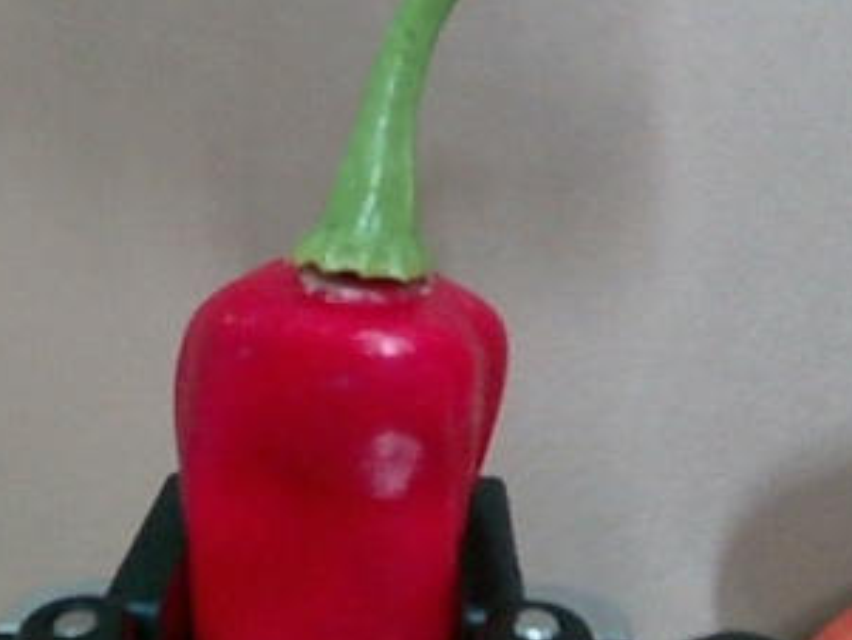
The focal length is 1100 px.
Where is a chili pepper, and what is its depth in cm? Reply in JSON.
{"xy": [341, 380], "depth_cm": 12.0}
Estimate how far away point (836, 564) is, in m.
0.219
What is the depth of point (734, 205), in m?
0.218
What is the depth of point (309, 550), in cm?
12.2
